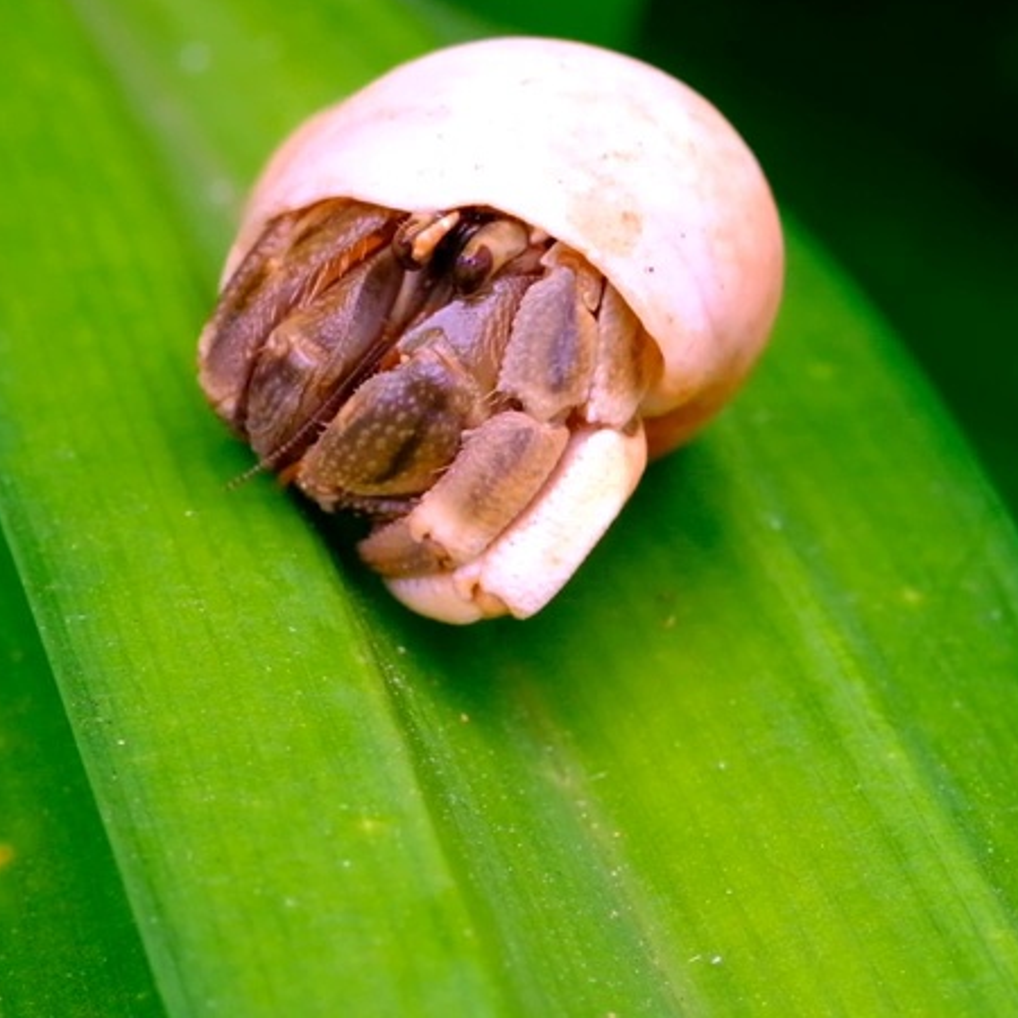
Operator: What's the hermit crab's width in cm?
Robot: About 2.2 cm.
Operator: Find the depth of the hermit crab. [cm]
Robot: 13.2 cm or so.
